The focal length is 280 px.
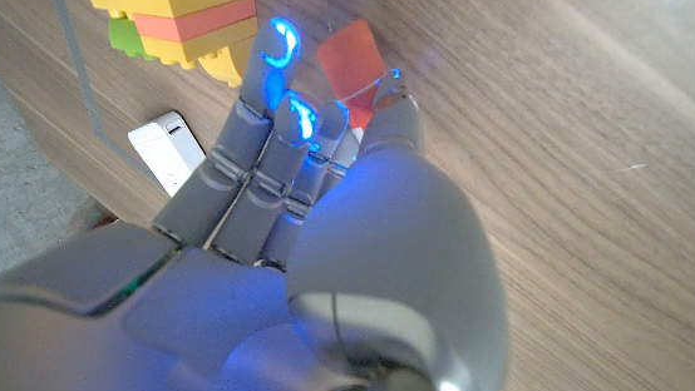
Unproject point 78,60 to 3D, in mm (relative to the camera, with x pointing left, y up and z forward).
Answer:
(303, 140, 287)

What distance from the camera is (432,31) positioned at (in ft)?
0.484

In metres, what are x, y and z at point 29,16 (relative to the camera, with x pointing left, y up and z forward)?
(0.352, 0.183, 0.278)

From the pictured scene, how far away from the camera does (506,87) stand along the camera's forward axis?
0.150m

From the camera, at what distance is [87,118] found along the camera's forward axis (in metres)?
0.354

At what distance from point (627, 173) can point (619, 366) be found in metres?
0.160

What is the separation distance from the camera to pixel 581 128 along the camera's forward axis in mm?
148

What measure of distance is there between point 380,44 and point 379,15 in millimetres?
13

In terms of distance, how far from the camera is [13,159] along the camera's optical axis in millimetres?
487

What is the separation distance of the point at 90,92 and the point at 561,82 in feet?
1.480

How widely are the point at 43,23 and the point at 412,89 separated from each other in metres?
0.398

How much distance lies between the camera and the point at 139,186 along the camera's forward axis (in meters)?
0.408

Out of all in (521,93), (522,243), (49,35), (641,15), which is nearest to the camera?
(641,15)

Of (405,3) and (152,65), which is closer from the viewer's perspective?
(405,3)

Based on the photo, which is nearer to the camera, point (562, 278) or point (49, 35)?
point (562, 278)

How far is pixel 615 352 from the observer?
218mm

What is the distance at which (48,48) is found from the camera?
29.7 centimetres

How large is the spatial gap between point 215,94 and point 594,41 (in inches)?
9.53

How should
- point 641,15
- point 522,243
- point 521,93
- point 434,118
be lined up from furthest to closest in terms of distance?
point 522,243 > point 434,118 > point 521,93 > point 641,15

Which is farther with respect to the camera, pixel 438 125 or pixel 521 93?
pixel 438 125

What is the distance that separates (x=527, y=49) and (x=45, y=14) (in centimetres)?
43.2

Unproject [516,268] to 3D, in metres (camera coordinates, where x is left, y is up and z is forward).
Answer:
(-0.120, -0.049, 0.211)

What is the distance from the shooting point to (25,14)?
0.278 m
